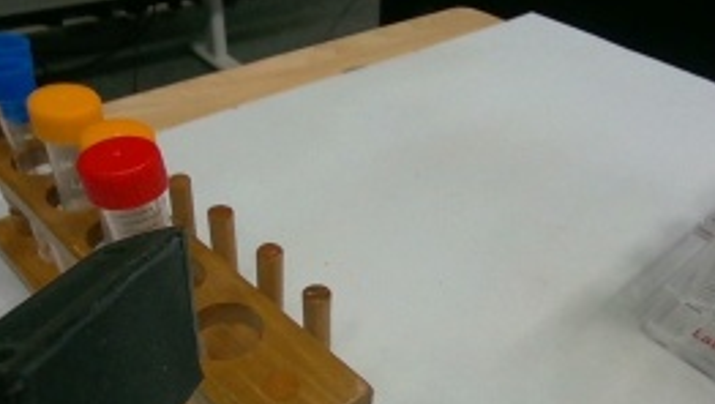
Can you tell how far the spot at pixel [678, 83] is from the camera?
550 mm
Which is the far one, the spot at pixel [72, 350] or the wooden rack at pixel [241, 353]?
The wooden rack at pixel [241, 353]
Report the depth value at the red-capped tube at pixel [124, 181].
159 mm
